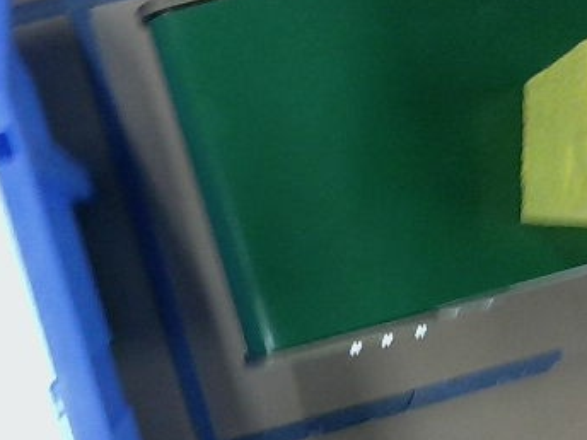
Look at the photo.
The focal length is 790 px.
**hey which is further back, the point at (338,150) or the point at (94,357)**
The point at (338,150)

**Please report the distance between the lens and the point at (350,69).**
0.321 metres

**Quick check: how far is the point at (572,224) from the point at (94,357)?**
0.193 metres

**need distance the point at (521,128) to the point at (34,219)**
0.194 metres

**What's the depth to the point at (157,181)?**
0.384 metres

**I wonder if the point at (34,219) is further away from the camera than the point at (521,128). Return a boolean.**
False

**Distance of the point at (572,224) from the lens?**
0.321 metres

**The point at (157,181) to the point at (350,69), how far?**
0.116 metres

